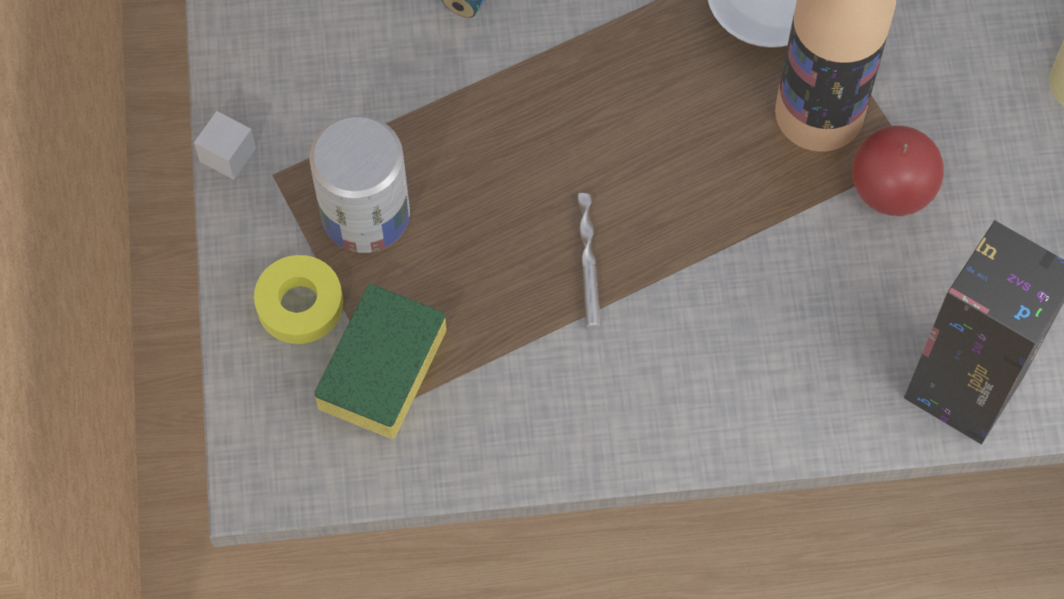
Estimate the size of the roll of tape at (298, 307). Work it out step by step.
Actual size ~ 7.5 cm
Edges: (298, 255), (298, 343)
Apparent size = 343 - 255 = 88 px
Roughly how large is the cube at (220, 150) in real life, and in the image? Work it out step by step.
Actual size ~ 4.4 cm
Edges: (210, 166), (240, 123)
Apparent size = sqrt((240 - 210)**2 + (166 - 123)**2) = 52 px
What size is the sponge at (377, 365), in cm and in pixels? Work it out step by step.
Actual size ~ 11.0 cm
Edges: (351, 422), (410, 299)
Apparent size = sqrt((410 - 351)**2 + (422 - 299)**2) = 136 px
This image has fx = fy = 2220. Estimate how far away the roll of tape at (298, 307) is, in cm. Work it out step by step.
Distance = focal length * actual size / apparent size = 2220 * 7.5 / 88 = 189.2 cm
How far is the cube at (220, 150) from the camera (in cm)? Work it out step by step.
Distance = focal length * actual size / apparent size = 2220 * 4.4 / 52 = 187.8 cm
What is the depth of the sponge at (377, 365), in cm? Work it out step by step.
Distance = focal length * actual size / apparent size = 2220 * 11.0 / 136 = 179.6 cm
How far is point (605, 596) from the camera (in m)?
2.43
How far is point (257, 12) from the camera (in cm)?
193.5
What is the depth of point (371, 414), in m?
1.75
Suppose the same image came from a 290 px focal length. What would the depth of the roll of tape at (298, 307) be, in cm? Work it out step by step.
Distance = focal length * actual size / apparent size = 290 * 7.5 / 88 = 24.7 cm
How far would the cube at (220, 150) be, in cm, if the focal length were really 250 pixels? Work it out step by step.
Distance = focal length * actual size / apparent size = 250 * 4.4 / 52 = 21.2 cm
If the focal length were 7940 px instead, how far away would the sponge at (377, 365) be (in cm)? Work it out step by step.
Distance = focal length * actual size / apparent size = 7940 * 11.0 / 136 = 642.2 cm
